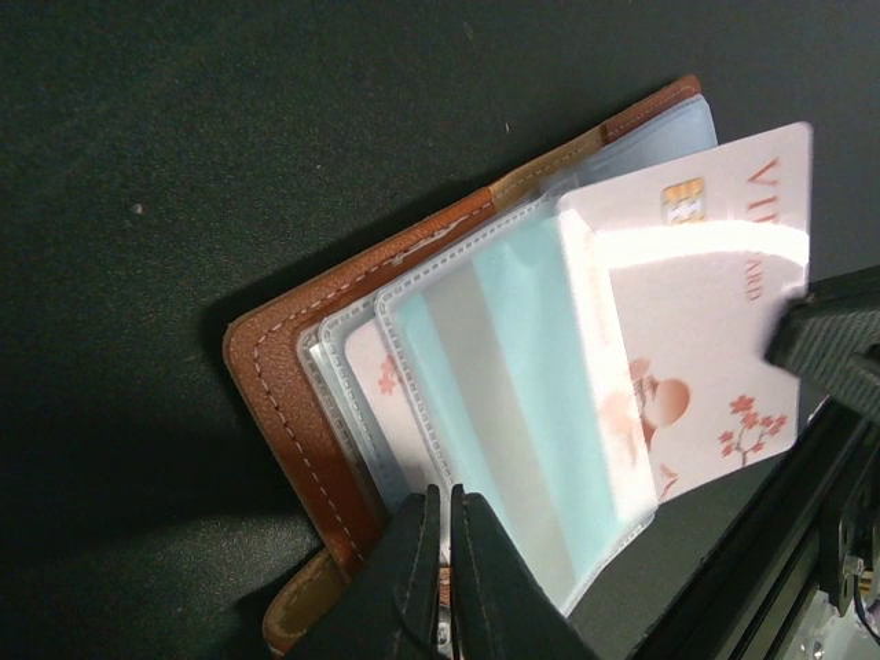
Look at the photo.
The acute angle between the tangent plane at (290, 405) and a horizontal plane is 12 degrees.
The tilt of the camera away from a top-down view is 41 degrees.
